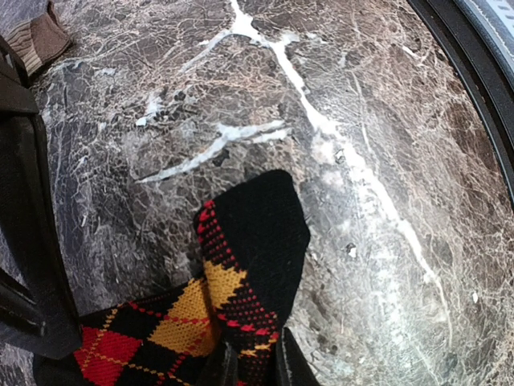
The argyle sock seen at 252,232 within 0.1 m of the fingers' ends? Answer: Yes
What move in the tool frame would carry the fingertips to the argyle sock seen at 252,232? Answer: Left: 0.002 m; up: 0.042 m; forward: 0.010 m
